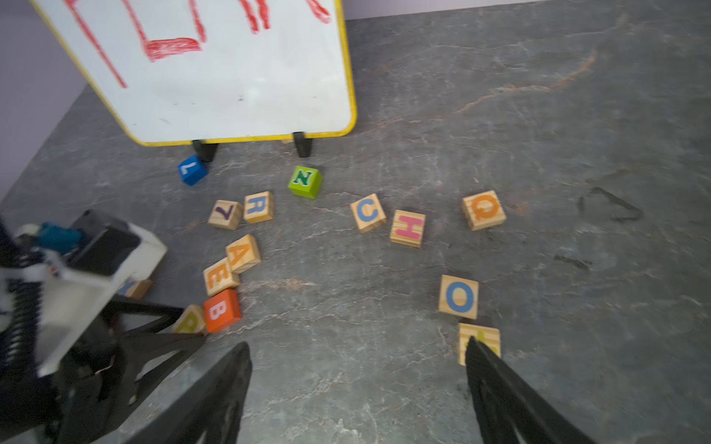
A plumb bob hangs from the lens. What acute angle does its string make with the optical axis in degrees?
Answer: 25°
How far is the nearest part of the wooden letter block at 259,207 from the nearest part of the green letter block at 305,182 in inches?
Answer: 1.1 in
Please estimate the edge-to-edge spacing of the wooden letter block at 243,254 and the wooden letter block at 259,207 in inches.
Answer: 0.7 in
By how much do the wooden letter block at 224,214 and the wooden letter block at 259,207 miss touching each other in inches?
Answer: 0.4 in
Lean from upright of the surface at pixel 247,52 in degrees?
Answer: 23°
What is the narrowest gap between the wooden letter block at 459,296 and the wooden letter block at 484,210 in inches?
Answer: 1.8 in
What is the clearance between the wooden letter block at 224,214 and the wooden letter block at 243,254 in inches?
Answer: 0.9 in
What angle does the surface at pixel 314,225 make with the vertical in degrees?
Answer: 90°
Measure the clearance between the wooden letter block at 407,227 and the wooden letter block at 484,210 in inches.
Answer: 1.5 in
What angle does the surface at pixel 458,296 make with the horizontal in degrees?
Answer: 1°
